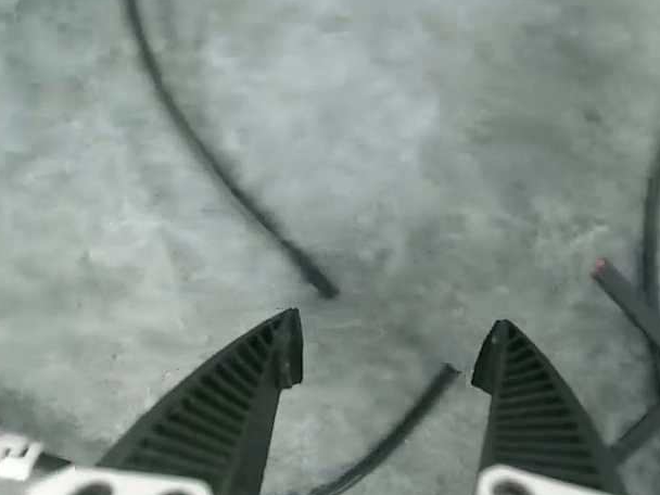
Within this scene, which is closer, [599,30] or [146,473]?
[146,473]

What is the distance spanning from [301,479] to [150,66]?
0.12m

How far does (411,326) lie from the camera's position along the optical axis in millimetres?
140

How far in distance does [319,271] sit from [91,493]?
0.08 metres

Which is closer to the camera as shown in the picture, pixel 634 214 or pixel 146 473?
pixel 146 473

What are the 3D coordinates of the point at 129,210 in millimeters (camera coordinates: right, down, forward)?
(-54, -10, 135)

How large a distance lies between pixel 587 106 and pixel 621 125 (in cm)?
1.1

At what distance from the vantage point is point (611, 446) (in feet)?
0.46

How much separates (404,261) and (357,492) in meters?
0.07

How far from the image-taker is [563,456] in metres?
0.08

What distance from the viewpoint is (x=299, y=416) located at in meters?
0.14

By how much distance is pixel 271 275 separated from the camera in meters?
0.14

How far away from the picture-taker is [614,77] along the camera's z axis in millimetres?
140

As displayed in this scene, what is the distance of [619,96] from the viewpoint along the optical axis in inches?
5.51

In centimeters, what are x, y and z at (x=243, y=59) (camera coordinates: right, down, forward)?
(-2.4, -5.2, 13.6)

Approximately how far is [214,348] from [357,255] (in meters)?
0.05

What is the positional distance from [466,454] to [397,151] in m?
0.09

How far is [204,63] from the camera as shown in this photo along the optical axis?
0.14m

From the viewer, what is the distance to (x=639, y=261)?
142 millimetres

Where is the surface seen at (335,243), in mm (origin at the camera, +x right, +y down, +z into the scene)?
(2, -1, 138)
